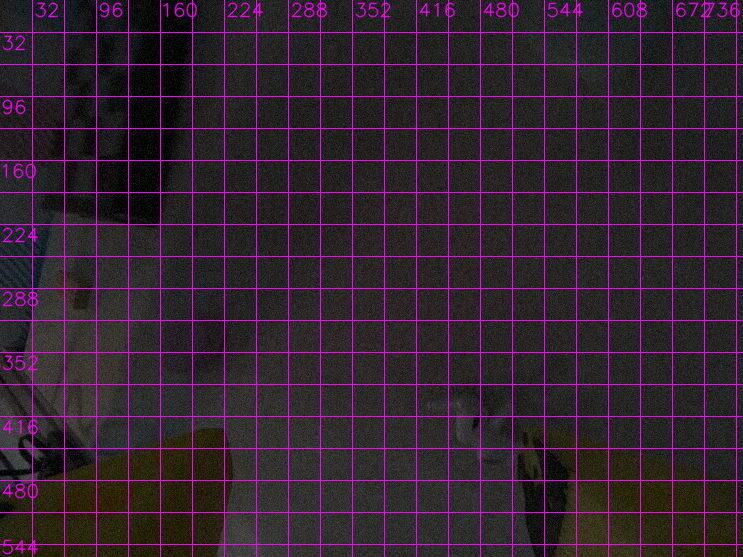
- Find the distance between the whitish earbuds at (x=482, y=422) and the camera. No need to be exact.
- 22 cm
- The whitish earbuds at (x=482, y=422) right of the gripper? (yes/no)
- Yes
